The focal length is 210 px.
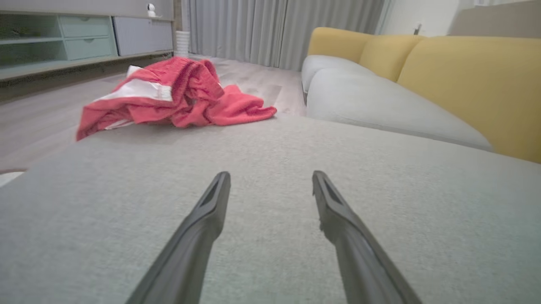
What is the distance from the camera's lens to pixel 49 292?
0.133 metres

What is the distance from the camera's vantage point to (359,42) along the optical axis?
8.003ft

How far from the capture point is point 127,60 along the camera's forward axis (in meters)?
2.322

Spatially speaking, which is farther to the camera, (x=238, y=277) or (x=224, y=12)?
(x=224, y=12)

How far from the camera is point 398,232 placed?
0.199m

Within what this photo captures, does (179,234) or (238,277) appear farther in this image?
(238,277)

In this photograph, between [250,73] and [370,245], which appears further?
[250,73]

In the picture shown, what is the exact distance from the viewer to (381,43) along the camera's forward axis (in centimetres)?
192.1

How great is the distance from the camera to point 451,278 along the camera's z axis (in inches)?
6.59

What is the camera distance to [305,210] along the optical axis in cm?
20.9

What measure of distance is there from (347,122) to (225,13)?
3.575 metres

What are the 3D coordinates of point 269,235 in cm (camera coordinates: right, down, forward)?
(-0.1, 6.6, 18.4)

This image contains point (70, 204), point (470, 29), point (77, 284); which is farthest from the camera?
point (470, 29)

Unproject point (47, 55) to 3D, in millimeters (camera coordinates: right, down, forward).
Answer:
(-1617, -766, 1385)

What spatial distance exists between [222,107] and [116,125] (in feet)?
0.570

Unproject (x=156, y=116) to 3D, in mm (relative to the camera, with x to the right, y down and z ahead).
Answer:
(-163, -64, 292)

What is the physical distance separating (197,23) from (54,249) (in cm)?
410.8

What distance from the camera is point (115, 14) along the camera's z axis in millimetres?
1655

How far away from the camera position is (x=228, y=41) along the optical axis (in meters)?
3.436

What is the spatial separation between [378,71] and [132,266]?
2146mm

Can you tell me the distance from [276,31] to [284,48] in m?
0.282

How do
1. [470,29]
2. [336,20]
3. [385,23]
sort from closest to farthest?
[470,29] < [385,23] < [336,20]

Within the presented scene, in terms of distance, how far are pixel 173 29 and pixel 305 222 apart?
307.1 centimetres
